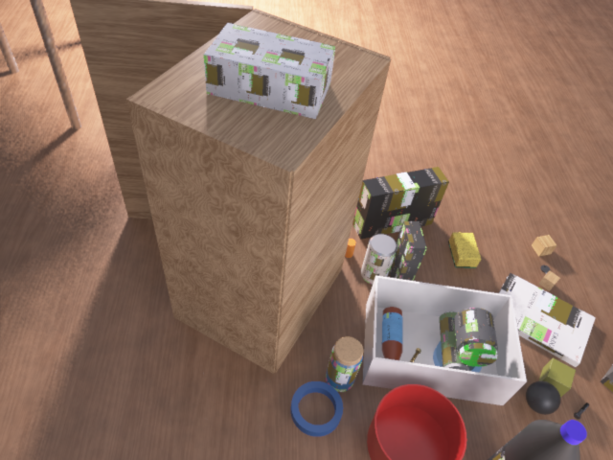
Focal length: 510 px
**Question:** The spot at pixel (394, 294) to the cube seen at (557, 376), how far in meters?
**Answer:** 0.378 m.

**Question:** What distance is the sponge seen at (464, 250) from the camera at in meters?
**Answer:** 1.292 m.

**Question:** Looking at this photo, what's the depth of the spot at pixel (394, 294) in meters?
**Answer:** 1.157 m.

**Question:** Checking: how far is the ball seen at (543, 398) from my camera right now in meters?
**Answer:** 1.030 m.

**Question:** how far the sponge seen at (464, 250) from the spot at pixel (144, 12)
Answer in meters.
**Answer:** 0.903 m.

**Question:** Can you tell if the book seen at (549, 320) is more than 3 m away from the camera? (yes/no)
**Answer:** No.

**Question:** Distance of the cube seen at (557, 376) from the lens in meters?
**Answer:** 1.076 m.

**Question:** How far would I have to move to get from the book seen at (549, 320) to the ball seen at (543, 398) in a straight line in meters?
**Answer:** 0.234 m.

